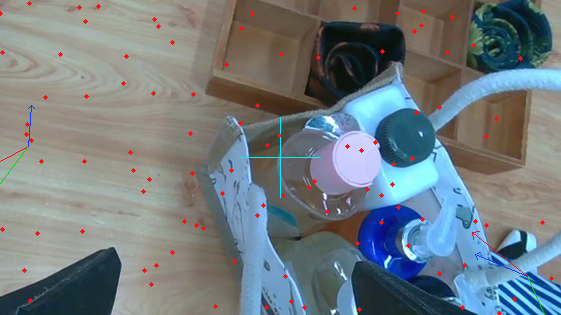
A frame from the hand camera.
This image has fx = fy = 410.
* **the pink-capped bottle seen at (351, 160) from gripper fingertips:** 3.8 inches.
